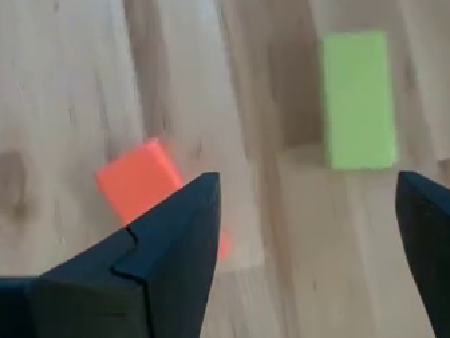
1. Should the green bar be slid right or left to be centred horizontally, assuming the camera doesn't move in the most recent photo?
Left.
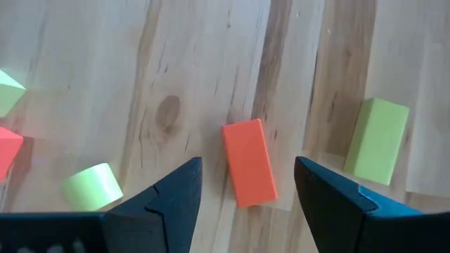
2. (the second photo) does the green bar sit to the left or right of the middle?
Left.
